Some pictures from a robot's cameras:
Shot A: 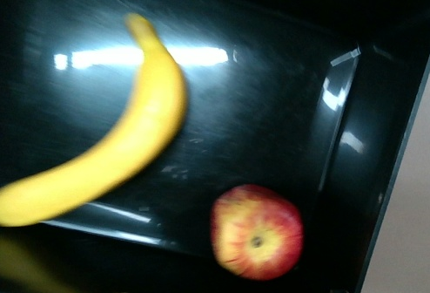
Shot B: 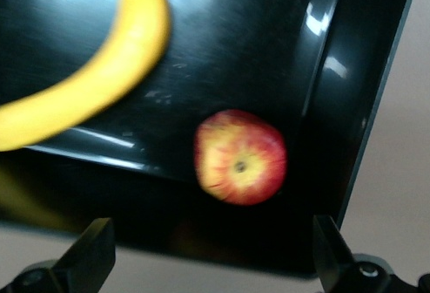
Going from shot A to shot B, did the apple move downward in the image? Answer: no
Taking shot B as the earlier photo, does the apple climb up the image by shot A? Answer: no
